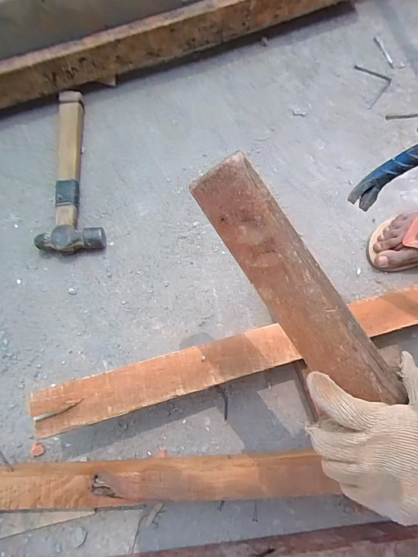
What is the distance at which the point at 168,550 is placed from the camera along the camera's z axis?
18.73 inches

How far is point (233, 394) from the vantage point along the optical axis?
20.83 inches

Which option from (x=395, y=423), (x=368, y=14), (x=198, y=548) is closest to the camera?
(x=395, y=423)

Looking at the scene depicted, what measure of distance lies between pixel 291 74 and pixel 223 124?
175mm

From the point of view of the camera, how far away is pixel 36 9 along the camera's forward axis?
1.701 ft

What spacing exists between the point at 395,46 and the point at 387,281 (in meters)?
0.495

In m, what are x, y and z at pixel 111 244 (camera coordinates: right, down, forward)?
(-0.166, -0.059, 0.574)

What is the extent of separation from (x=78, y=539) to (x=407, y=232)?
0.688 meters

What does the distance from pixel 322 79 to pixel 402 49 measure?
0.189 m

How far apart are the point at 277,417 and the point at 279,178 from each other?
413 millimetres

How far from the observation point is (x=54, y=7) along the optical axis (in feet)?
1.722

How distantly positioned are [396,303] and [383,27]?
592mm

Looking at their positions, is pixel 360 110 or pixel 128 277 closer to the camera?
pixel 128 277

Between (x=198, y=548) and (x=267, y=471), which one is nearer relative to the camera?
(x=267, y=471)

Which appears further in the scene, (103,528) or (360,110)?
(360,110)

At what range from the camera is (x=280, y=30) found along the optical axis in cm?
66.7

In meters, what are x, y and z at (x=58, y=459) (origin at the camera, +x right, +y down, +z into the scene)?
(-0.224, 0.270, 0.499)

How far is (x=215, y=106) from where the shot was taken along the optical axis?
2.080 ft

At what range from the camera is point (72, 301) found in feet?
1.809

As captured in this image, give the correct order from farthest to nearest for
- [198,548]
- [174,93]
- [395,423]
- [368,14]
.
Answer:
1. [368,14]
2. [174,93]
3. [198,548]
4. [395,423]

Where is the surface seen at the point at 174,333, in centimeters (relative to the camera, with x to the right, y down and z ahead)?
(-5.6, 9.0, 54.8)

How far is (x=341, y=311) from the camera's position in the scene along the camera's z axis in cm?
27.3

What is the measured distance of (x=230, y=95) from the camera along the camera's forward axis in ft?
2.101
